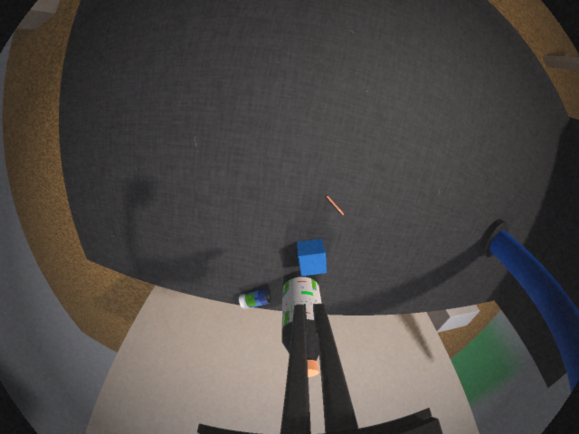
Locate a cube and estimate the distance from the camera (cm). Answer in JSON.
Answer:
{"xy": [311, 257], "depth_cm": 26.2}

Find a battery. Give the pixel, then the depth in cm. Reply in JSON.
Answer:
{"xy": [255, 298], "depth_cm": 31.9}

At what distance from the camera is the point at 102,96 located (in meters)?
0.181

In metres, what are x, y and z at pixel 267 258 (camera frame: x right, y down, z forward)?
(-0.034, 0.062, 0.307)

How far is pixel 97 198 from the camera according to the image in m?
0.256

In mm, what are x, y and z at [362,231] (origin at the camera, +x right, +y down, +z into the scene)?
(106, 22, 288)

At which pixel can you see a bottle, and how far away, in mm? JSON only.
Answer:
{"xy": [298, 295], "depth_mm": 273}

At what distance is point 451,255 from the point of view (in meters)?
0.317

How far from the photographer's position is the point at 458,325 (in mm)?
1022

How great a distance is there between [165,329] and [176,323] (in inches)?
2.09

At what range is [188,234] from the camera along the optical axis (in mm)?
288

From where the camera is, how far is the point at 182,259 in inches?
12.25

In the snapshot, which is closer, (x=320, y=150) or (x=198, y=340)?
(x=320, y=150)

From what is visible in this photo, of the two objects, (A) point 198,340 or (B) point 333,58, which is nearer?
(B) point 333,58

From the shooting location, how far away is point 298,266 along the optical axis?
1.033 feet

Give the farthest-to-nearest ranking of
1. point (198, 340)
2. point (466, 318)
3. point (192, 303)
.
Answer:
point (466, 318) > point (192, 303) > point (198, 340)

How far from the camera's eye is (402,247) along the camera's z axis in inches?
11.91

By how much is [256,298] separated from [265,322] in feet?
1.547

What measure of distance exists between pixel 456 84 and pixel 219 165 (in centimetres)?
35.3

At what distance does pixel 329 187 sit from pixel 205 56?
0.748ft
